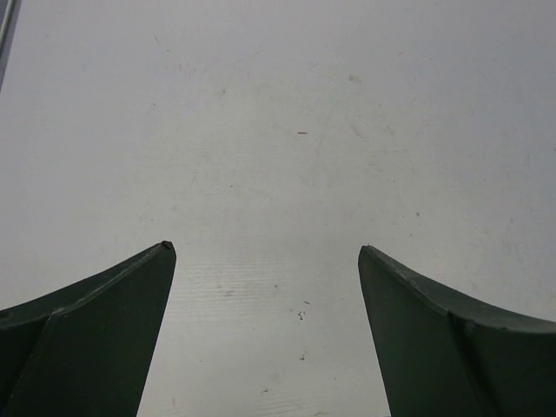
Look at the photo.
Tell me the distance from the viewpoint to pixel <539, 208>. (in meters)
0.458 metres
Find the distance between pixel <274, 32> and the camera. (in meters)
0.526 metres
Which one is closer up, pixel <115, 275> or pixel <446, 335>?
Pixel <446, 335>
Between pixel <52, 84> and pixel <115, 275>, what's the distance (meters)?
0.470 metres
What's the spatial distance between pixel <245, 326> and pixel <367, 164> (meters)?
0.258 metres
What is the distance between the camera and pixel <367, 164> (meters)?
0.456 metres
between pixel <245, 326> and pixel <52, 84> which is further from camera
Pixel <52, 84>
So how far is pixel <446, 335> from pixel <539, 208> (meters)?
0.501 metres
